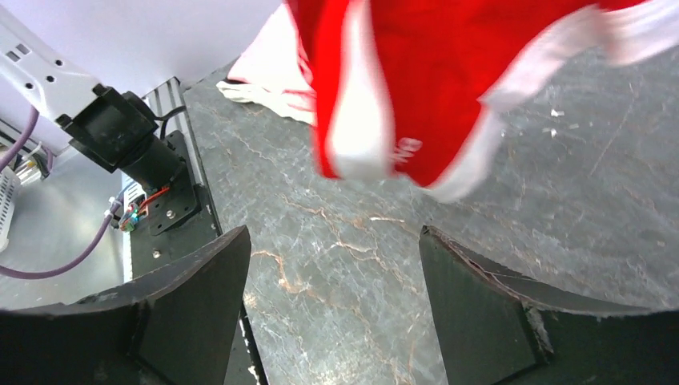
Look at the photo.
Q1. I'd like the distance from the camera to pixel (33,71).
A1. The camera is 13.0 in from pixel (33,71).

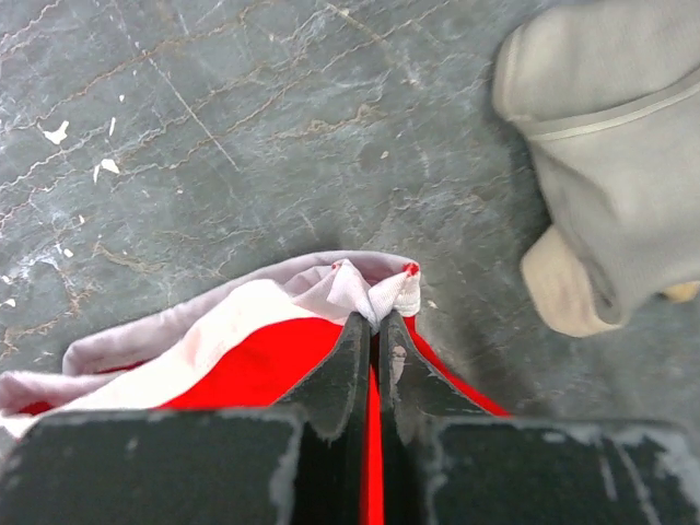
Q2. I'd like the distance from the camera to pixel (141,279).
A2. The camera is 8.5 in from pixel (141,279).

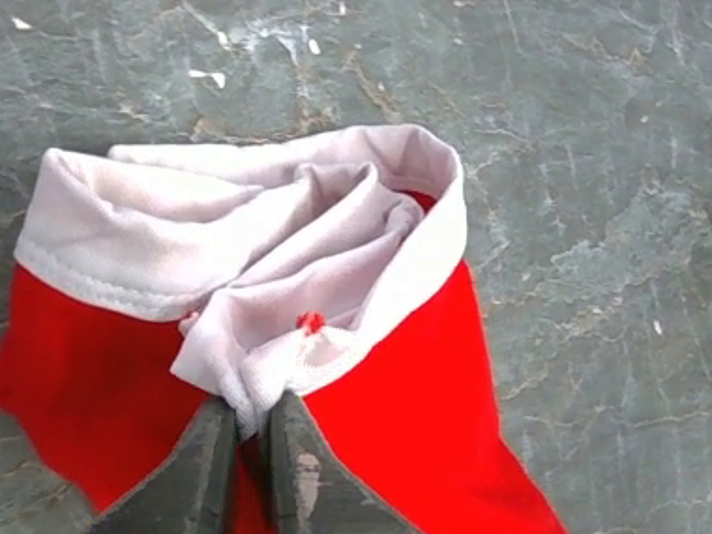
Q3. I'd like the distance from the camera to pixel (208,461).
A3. The camera is 4.2 in from pixel (208,461).

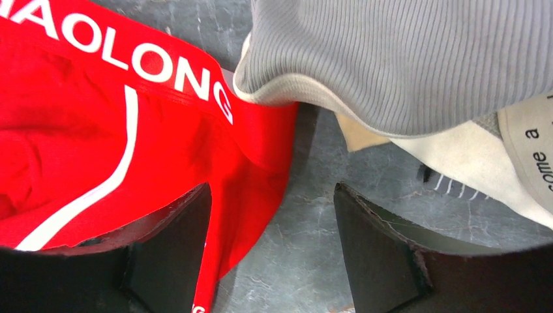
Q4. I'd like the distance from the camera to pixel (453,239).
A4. The camera is 3.0 in from pixel (453,239).

